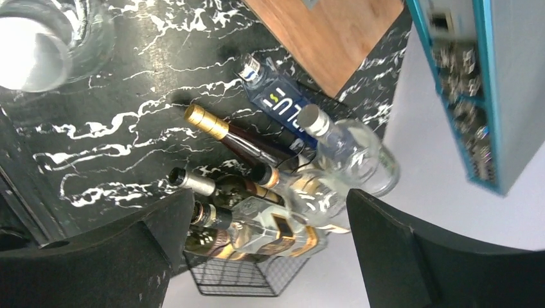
1. Which one is less far from the gripper tips: the blue bottle located at (275, 94) or the wine bottle located at (254, 149)?
blue bottle
